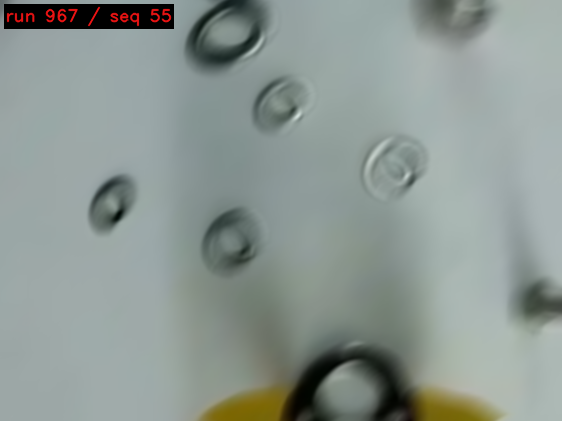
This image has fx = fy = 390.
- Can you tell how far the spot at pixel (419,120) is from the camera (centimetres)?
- 13.5 cm
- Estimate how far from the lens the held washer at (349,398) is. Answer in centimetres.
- 11.8 cm
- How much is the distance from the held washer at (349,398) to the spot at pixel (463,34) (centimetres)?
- 14.4 cm
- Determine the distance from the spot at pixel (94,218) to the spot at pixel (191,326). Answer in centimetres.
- 6.1 cm
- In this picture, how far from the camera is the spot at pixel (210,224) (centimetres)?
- 13.9 cm
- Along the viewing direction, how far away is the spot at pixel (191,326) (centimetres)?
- 13.2 cm
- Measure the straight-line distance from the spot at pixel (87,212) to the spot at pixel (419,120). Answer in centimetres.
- 13.7 cm
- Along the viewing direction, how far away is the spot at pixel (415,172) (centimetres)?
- 13.1 cm
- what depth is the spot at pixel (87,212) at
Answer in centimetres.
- 14.9 cm
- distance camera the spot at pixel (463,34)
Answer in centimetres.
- 13.3 cm
